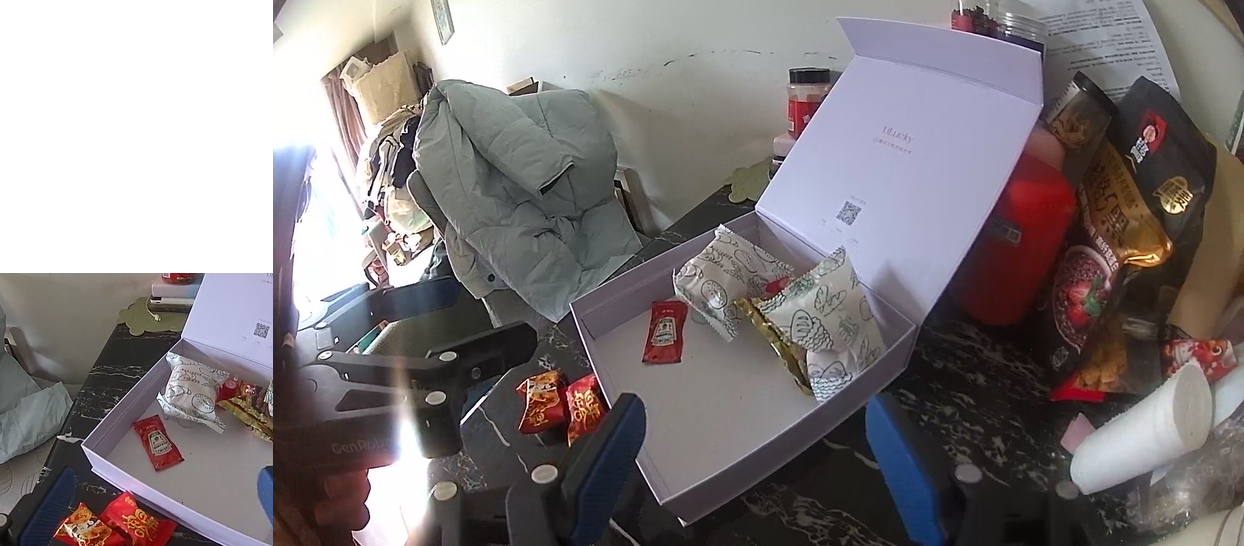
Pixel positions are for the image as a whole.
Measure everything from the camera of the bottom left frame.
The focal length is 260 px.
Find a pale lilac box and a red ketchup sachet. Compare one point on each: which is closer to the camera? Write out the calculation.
Pale lilac box: at (197, 521), depth ≈ 22.4 cm
Red ketchup sachet: at (158, 444), depth ≈ 31.5 cm
Comparison: 22.4 < 31.5
Answer: pale lilac box
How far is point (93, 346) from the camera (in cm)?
75.2
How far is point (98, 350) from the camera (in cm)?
75.6
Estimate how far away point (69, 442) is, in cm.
33.2
